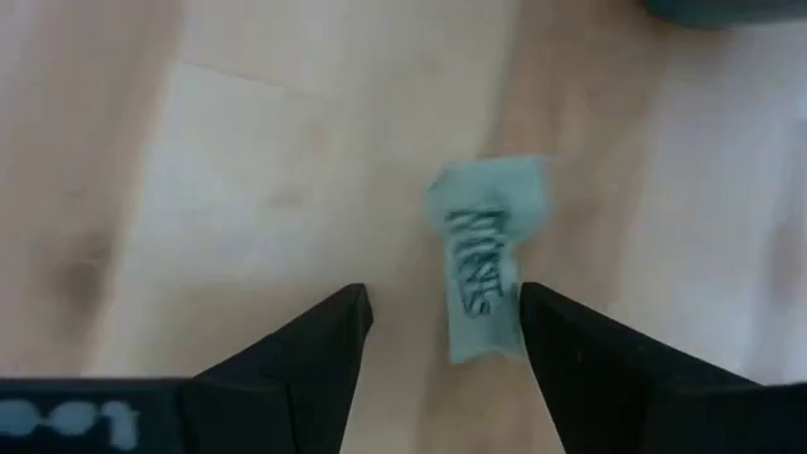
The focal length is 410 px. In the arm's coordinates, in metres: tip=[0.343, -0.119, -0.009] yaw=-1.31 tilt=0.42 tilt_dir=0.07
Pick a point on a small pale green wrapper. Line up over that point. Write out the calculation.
Small pale green wrapper: pixel (486, 257)
Spot straight below the gripper: (444, 302)
Gap right in the image ≈ 0.009 m
Gap up in the image ≈ 0.011 m
Image right, in the arm's axes = (cos(yaw), sin(yaw)) = (cos(-1.31), sin(-1.31)) = (0.258, -0.966)
Image up, in the arm's axes = (-sin(yaw), cos(yaw)) = (0.966, 0.258)
Move = gap right × image right + gap up × image up = 0.009 × (0.258, -0.966) + 0.011 × (0.966, 0.258) = (0.013, -0.006) m
Goal = tip + move = (0.343, -0.119) + (0.013, -0.006) = (0.356, -0.125) m
Distance to move = √(0.013² + (-0.006)²) = 0.014 m
Lined up already (within 0.02 m)? 0.014 < 0.02, so yes
